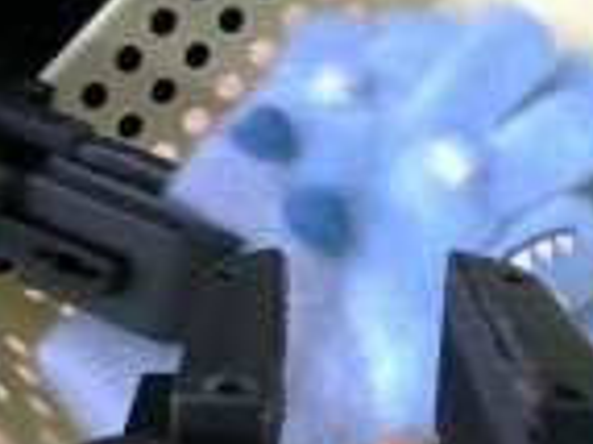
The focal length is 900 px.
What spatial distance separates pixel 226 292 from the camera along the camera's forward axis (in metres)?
0.091

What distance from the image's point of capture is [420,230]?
0.177 metres

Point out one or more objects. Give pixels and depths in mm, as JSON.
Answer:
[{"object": "toy", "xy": [433, 205], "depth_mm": 179}]

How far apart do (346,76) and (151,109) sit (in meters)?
0.100

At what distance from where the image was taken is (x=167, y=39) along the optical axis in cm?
26.8

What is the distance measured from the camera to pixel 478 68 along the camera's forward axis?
0.643 feet

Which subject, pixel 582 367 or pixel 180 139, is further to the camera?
pixel 180 139

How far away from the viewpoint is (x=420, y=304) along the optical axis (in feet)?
0.564

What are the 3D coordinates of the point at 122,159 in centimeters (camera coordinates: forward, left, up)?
(18.7, 3.6, 1.3)

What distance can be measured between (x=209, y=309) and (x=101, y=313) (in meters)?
0.089

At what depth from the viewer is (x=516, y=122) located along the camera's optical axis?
0.193 metres

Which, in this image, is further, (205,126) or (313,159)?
(205,126)

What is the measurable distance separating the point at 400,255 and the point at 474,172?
0.024 meters

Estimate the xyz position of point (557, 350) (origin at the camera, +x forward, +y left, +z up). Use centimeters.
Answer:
(8.0, -2.3, -1.1)

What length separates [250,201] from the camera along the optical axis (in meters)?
0.173

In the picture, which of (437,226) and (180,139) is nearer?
(437,226)

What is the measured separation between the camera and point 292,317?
0.550 feet

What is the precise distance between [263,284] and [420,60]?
11.9 cm
